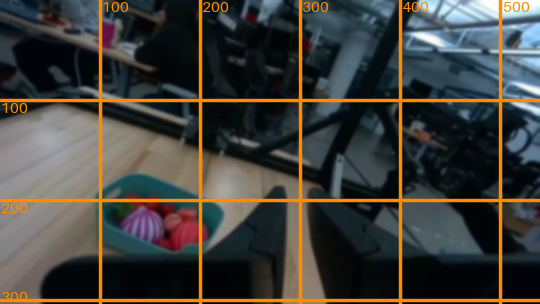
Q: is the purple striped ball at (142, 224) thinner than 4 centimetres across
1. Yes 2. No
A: 2.
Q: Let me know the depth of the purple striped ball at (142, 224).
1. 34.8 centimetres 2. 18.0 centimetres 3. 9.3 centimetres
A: 1.
